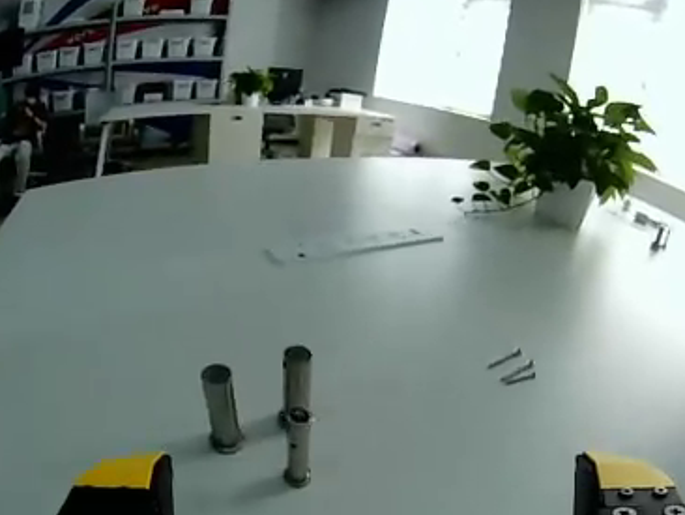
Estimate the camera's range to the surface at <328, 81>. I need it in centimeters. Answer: around 511.2 centimeters
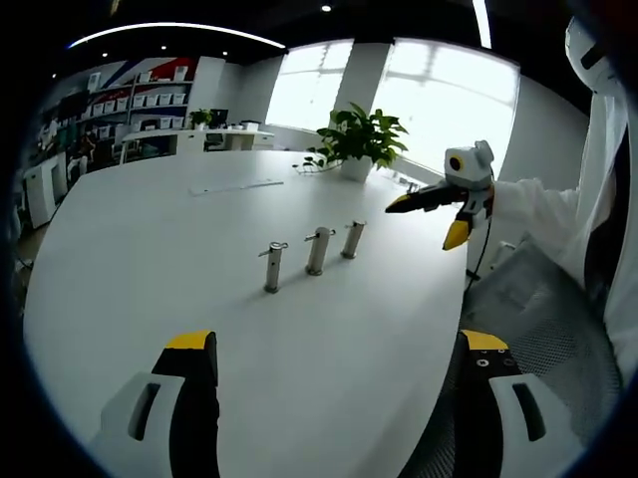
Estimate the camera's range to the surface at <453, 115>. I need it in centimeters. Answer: around 182.1 centimeters
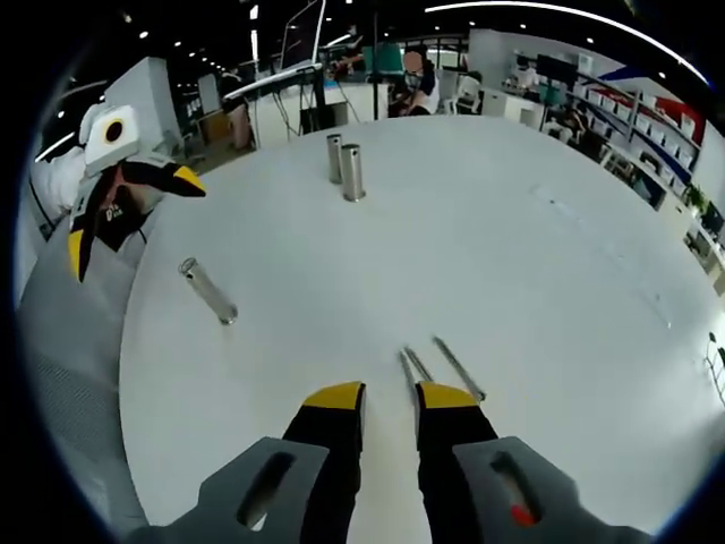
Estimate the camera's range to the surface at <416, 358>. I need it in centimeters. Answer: around 14.4 centimeters
